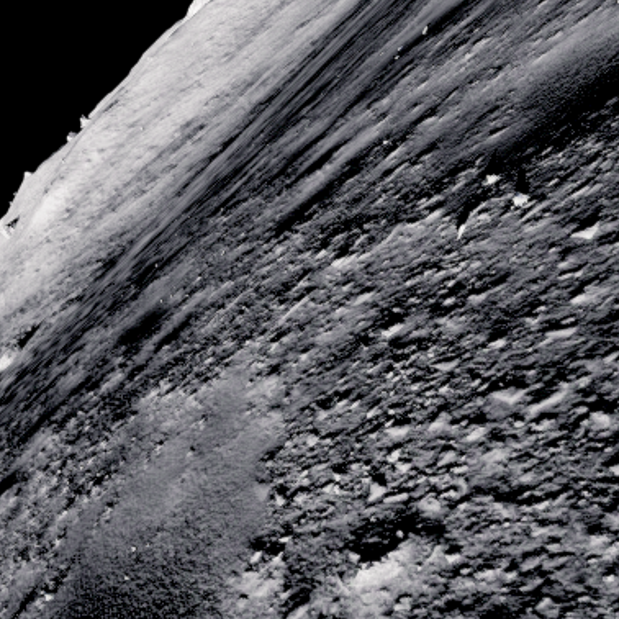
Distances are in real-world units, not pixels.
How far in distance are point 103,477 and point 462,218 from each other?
2.25 metres

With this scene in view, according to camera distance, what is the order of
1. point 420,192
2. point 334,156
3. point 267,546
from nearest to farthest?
point 267,546 < point 420,192 < point 334,156

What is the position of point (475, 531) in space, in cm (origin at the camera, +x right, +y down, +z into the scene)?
(32, 44, 102)

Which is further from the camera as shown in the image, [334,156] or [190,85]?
[190,85]

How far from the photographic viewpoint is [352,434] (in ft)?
4.97

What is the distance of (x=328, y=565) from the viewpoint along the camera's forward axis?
1.20 metres

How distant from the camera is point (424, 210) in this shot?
2.35 m

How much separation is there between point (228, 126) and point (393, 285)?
36.5 m

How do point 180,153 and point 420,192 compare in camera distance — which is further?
point 180,153

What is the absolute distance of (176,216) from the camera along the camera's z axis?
576 inches

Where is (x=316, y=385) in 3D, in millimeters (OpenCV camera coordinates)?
(20, 280, 1873)

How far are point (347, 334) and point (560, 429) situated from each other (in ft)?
3.30

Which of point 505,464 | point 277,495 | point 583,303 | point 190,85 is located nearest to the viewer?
point 505,464

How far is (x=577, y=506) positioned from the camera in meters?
0.92

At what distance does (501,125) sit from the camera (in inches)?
95.9

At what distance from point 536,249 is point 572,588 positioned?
99cm

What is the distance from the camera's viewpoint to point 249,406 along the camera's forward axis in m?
2.13

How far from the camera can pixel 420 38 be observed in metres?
5.59

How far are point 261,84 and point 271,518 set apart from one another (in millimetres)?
42012

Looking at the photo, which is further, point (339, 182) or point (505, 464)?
point (339, 182)

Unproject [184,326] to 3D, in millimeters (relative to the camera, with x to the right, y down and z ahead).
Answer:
(-974, 144, 3967)

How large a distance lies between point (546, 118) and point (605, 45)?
0.43 m

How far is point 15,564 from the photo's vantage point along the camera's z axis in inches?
109
